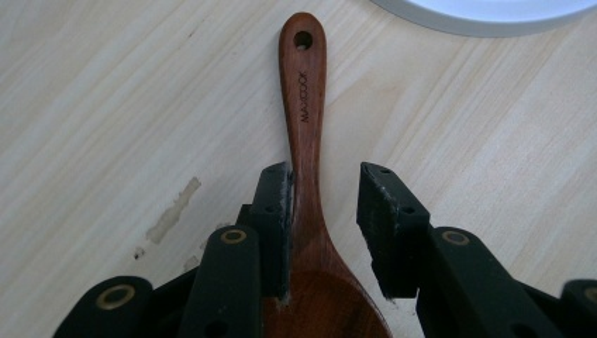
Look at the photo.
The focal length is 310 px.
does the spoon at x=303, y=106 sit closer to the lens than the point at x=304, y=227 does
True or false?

False.

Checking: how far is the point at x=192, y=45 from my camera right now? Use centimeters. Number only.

16.3

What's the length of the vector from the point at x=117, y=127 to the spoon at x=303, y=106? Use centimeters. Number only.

9.8

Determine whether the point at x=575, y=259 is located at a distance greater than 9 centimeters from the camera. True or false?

True.

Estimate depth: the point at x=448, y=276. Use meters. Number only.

0.060

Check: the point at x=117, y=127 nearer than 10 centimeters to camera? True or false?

False.

